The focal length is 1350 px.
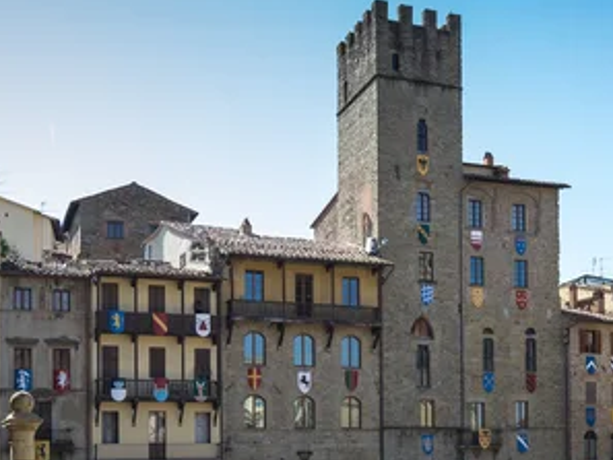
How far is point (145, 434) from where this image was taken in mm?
56698

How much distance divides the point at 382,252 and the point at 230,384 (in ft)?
32.6

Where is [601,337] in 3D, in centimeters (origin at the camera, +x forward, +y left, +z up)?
(6714, -1489, -541)

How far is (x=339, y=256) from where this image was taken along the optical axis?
6124 centimetres

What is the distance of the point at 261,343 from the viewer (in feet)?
196

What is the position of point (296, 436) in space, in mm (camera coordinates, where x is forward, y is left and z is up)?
(59437, 458, -9091)

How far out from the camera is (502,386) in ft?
212

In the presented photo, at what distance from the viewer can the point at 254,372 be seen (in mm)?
59057

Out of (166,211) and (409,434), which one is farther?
(166,211)

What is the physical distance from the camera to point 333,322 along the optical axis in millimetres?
60553

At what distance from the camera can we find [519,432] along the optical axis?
64.4 m

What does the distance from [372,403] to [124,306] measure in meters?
12.4

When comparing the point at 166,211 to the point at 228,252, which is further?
the point at 166,211

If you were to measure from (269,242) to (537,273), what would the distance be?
1368 cm

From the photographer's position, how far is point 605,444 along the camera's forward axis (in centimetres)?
6659

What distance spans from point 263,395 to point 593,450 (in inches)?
708

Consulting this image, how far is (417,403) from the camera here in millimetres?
62451

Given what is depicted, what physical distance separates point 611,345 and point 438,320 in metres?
10.3

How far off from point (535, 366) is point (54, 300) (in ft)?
77.3

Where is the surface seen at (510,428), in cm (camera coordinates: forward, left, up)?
(6423, -982, -955)

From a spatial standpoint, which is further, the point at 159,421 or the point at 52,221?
the point at 52,221
